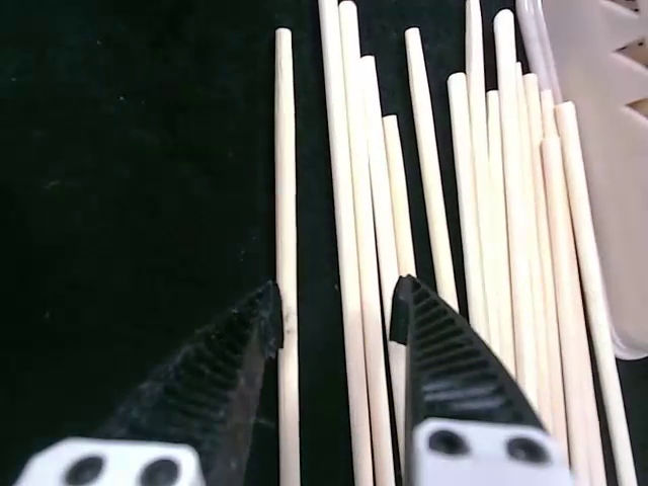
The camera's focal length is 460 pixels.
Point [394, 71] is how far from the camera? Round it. ~15 cm
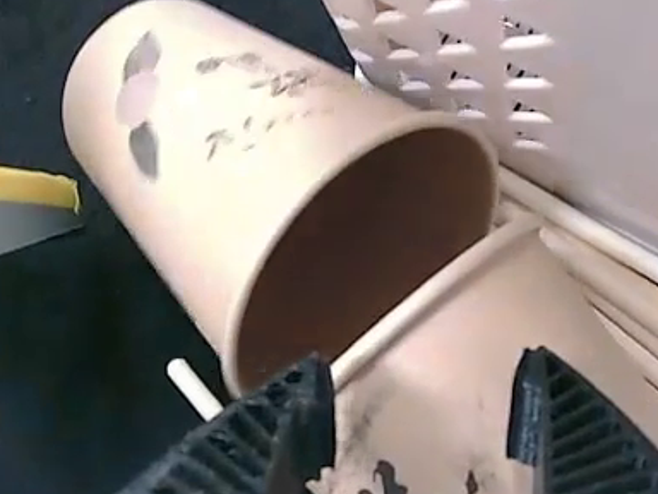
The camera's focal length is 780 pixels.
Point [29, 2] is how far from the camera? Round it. ~26 cm
